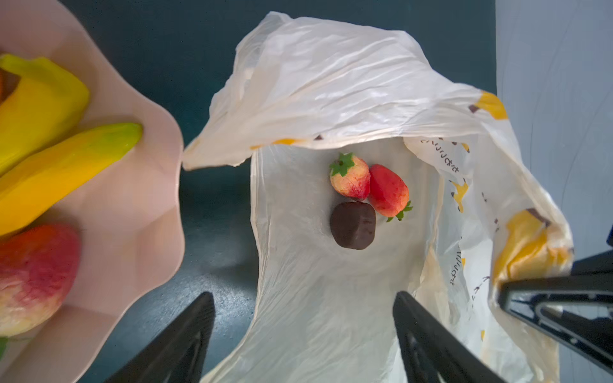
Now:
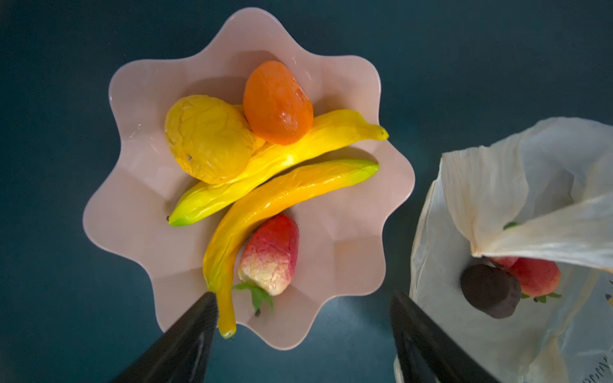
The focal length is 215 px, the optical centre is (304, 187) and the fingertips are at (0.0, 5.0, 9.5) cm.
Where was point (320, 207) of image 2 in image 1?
[109, 198]
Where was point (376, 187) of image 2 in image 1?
[154, 151]
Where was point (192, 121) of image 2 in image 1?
out of view
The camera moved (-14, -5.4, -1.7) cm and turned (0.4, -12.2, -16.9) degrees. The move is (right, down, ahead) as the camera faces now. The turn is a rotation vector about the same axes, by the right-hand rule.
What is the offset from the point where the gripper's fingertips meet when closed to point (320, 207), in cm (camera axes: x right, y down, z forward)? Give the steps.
Same point in image 1: (109, 198)
Lens distortion: small
Corrected for the turn = (109, 198) rotated by (-0.4, 12.2, 16.9) degrees = (183, 155)
Disparity in x = 183 - 320 = -137 px
Pixels from centre = 183 - 304 = -121 px
Depth = (focal length * move right - pixels from centre * move ahead) / disparity = (215 * (-14) - (-121) * (-1.7)) / (-137) = (-3010 - 205.7) / (-137) = -3215.7 / (-137) = 23.5 cm
Right of the camera = (x - centre x) * depth / focal length = (320 - 304) * 23.5 / 215 = 1.7 cm
Down from the camera = (y - centre y) * depth / focal length = (207 - 187) * 23.5 / 215 = 2.2 cm
Offset = (right, down, depth) - fingertips = (1.7, 2.2, 23.5) - (0.0, 5.0, 9.5) = (1.7, -2.8, 14.0) cm
Would closing now pinch that exact spot? no
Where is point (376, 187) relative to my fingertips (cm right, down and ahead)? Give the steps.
Same point in image 1: (154, 151)
Lens distortion: small
Corrected for the turn = (154, 151) rotated by (-0.4, 12.2, 16.9) degrees = (228, 125)
Disparity in x = 228 - 376 = -148 px
Pixels from centre = 228 - 304 = -76 px
Depth = (focal length * move right - pixels from centre * move ahead) / disparity = (215 * (-14) - (-76) * (-1.7)) / (-148) = (-3010 - 129.2) / (-148) = -3139.2 / (-148) = 21.2 cm
Right of the camera = (x - centre x) * depth / focal length = (376 - 304) * 21.2 / 215 = 7.1 cm
Down from the camera = (y - centre y) * depth / focal length = (187 - 187) * 21.2 / 215 = 0.0 cm
Offset = (right, down, depth) - fingertips = (7.1, 0.0, 21.2) - (0.0, 5.0, 9.5) = (7.1, -5.0, 11.7) cm
Would closing now pinch that exact spot? no
